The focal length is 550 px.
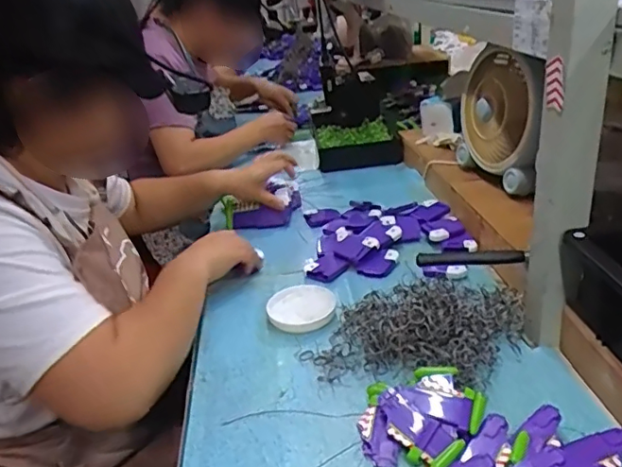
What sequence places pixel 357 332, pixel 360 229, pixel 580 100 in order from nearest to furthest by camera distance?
pixel 580 100 < pixel 357 332 < pixel 360 229

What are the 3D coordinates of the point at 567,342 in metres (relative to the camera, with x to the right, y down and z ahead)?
(0.280, 0.119, 0.602)

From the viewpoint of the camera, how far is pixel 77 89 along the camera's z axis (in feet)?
2.034

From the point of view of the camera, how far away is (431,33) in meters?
2.376

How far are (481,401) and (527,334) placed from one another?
0.146 m

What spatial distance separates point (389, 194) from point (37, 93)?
682 mm

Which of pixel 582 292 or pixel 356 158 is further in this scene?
pixel 356 158

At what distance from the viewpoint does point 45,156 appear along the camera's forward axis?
843 millimetres

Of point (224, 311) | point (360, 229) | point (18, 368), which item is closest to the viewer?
point (18, 368)

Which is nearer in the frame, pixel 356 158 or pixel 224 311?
pixel 224 311

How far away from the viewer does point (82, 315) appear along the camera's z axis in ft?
1.886

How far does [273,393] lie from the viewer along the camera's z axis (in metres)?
0.613

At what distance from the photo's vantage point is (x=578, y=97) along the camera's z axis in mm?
501

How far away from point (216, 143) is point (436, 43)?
1.473m

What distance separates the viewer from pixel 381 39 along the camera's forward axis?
216.8 centimetres

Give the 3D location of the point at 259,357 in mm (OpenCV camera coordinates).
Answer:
(-63, 153, 678)

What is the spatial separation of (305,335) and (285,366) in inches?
2.15

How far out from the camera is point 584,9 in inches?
18.59

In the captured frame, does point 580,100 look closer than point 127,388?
Yes

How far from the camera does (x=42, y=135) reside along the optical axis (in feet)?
2.560

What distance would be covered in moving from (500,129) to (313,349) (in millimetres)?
468

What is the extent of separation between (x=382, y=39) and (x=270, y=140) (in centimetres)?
101.5

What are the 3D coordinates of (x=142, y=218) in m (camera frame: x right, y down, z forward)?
(-0.303, -0.026, 0.990)
